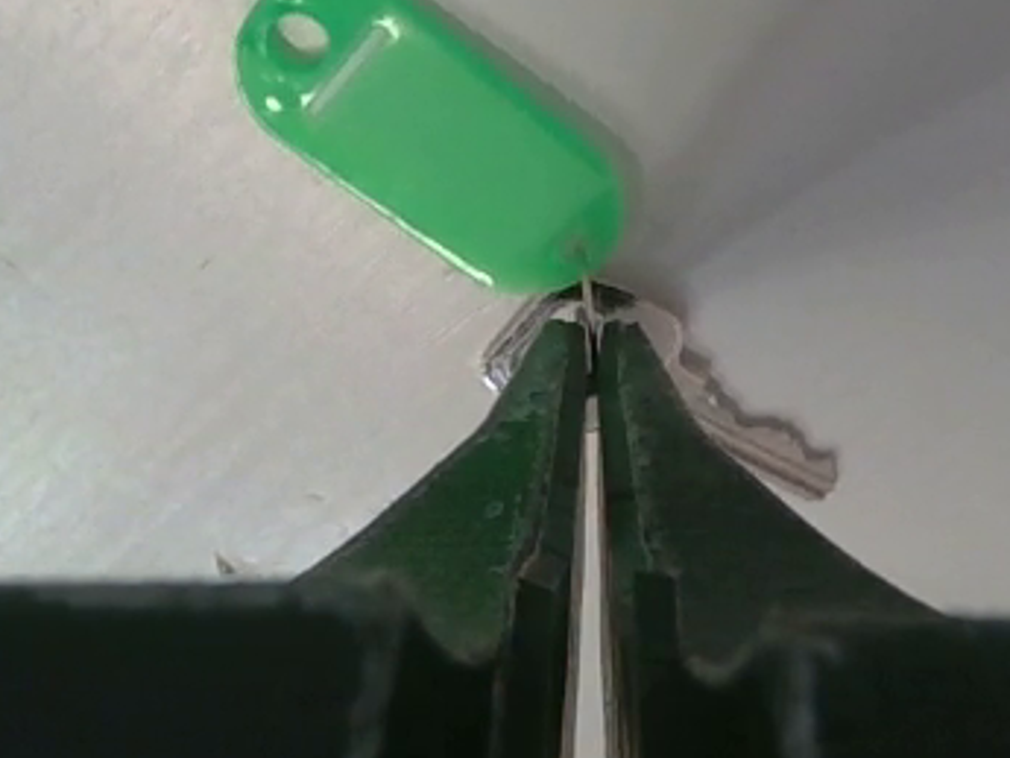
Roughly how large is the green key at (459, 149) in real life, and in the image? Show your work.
True size ≈ 5.0 cm
Edge pixels: (259, 3), (607, 256)
Size in pixels = √((607 - 259)² + (256 - 3)²) = 430 px
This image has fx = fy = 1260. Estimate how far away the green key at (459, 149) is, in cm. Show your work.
Depth = focal length · true size / size in pixels = 1260 · 5.0 / 430 = 14.7 cm
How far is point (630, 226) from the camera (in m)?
0.153
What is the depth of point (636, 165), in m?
0.149
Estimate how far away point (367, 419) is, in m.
0.167
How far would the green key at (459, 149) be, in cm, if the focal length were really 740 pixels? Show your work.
Depth = focal length · true size / size in pixels = 740 · 5.0 / 430 = 8.6 cm
